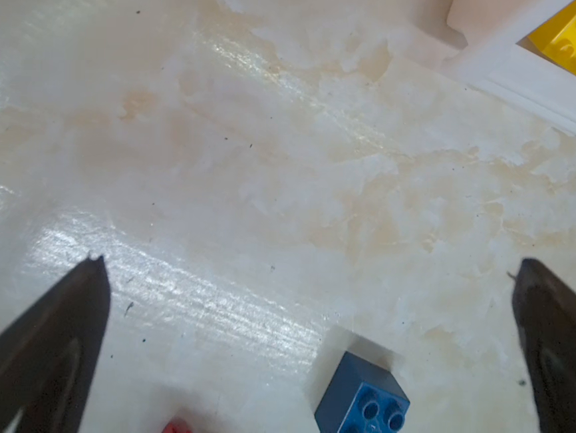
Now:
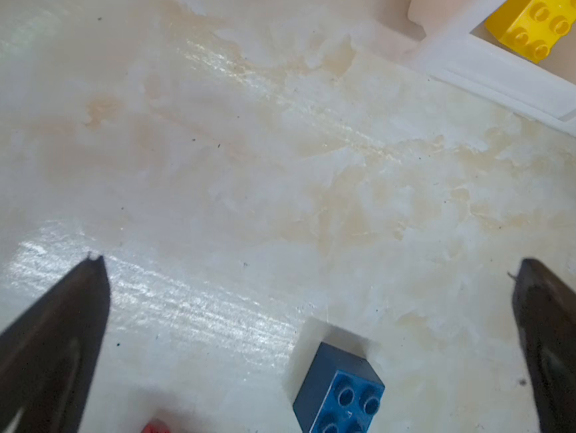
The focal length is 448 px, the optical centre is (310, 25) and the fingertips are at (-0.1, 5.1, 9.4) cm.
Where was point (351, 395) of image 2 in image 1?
[375, 408]
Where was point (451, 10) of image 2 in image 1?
[496, 19]
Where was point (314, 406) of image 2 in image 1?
[337, 417]
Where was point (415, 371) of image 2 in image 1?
[440, 387]
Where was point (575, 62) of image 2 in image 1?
out of view
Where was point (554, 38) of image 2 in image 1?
out of view
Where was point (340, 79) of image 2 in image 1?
[375, 84]
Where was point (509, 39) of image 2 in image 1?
[553, 51]
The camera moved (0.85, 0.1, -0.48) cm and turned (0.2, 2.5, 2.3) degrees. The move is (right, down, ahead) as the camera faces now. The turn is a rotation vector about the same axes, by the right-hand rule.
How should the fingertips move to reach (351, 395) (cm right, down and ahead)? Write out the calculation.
Match in image 1: (375, 408)
Lens distortion: small
With the camera's turn undone = (375, 408) rotated by (-0.2, -2.5, -2.3) degrees = (371, 406)
Disparity in x = 371 - 351 = 20 px
Pixels from centre = 371 - 310 = 61 px
Depth = (focal length · move right - pixels from centre · move ahead) / disparity = (448 · 0.85 - 61 · (-0.48)) / 20 = (380.8 - (-29.28)) / 20 = 410.08 / 20 = 20.5 cm
Right of the camera ≈ 1.9 cm
Down from the camera ≈ 15.8 cm
From the fingertips = (right, down, depth) - fingertips = (1.9, 15.8, 20.5) - (-0.1, 5.1, 9.4) = (2.0, 10.7, 11.1) cm
Would the fingertips close on that exact spot? no
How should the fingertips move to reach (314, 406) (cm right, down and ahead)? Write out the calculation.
Match in image 1: (337, 417)
Lens distortion: small
With the camera's turn undone = (337, 417) rotated by (-0.2, -2.5, -2.3) degrees = (333, 418)
Disparity in x = 333 - 314 = 19 px
Pixels from centre = 333 - 310 = 23 px
Depth = (focal length · move right - pixels from centre · move ahead) / disparity = (448 · 0.85 - 23 · (-0.48)) / 19 = (380.8 - (-11.04)) / 19 = 391.84 / 19 = 20.6 cm
Right of the camera ≈ 0.2 cm
Down from the camera ≈ 16.4 cm
From the fingertips = (right, down, depth) - fingertips = (0.2, 16.4, 20.6) - (-0.1, 5.1, 9.4) = (0.3, 11.3, 11.2) cm
Would the fingertips close on that exact spot? no
